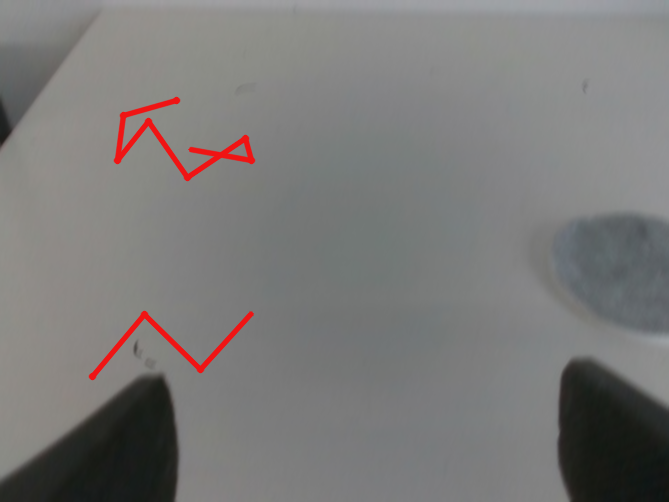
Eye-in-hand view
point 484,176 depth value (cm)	37.9
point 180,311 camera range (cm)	29.9
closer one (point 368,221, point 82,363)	point 82,363
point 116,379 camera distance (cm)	26.9
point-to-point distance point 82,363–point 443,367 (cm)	15.5
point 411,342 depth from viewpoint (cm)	28.2
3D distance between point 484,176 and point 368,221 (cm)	8.4
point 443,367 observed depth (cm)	27.0
